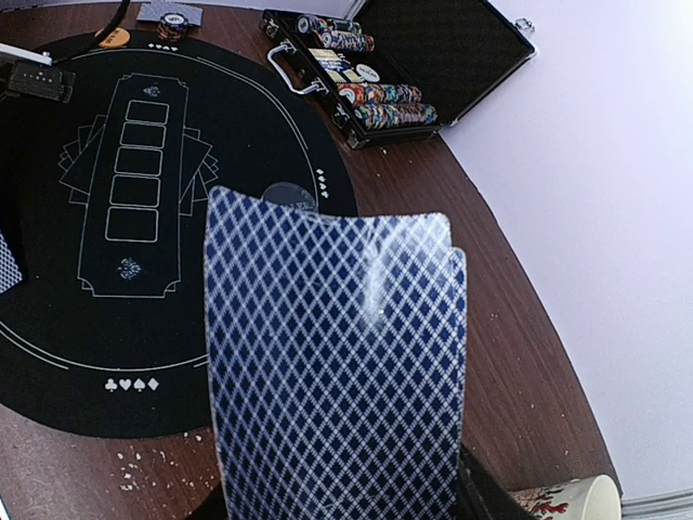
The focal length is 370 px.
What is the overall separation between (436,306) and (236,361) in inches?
1.71

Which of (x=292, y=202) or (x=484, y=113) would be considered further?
(x=484, y=113)

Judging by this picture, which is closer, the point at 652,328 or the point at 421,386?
the point at 421,386

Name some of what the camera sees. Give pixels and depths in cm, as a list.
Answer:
- fan [337, 368]: 7.2 cm
- hinged case [466, 44]: 52.0 cm

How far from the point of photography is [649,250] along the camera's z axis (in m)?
0.414

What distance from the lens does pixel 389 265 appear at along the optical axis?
0.262 feet

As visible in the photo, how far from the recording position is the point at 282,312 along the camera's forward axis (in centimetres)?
7.1

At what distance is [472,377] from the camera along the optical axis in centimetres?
39.6

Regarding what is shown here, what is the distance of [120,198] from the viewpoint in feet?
0.913

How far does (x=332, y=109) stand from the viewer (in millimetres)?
468

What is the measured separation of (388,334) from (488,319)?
0.426 m

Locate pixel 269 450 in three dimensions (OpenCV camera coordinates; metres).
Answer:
(-0.016, 0.037, 0.063)

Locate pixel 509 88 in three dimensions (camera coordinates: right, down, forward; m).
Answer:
(0.259, -0.275, 0.521)

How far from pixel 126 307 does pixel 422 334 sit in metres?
0.252

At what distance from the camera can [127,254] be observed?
26.2 cm

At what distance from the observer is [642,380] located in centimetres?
44.0

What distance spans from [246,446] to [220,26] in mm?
592
